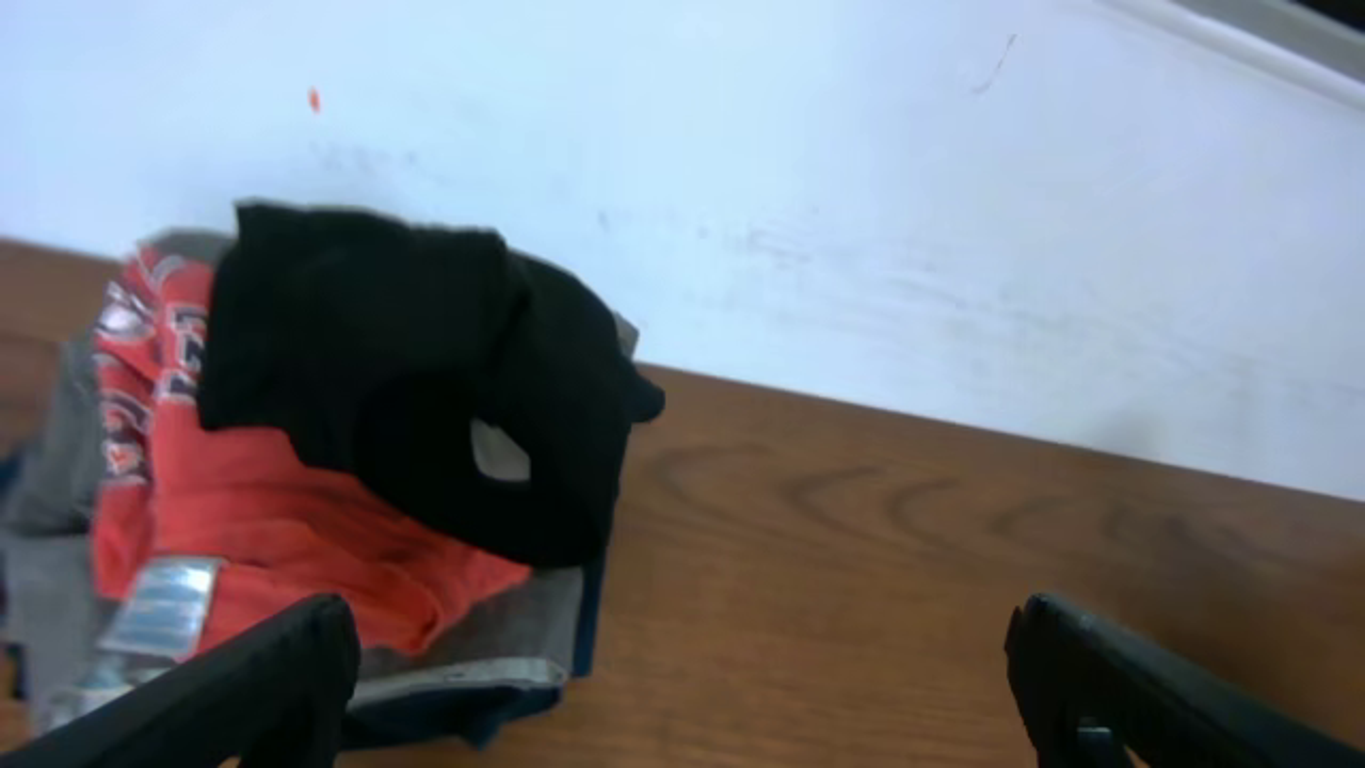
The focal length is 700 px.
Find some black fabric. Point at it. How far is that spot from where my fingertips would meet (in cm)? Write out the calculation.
Where the fingertips would meet: at (680, 629), depth ~ 9.5 cm
Black fabric: at (395, 331), depth ~ 26.1 cm
Forward = object depth - fingertip depth = 26.1 - 9.5 = 16.6 cm
Right of the fingertips ~ -10.9 cm
Down from the fingertips ~ -5.4 cm
Total distance = sqrt(forward**2 + right**2 + down**2) = sqrt(16.6**2 + (-10.9)**2 + (-5.4)**2) = 20.6 cm
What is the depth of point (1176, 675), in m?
0.068
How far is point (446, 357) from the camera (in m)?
0.269
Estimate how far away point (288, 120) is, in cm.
40.1
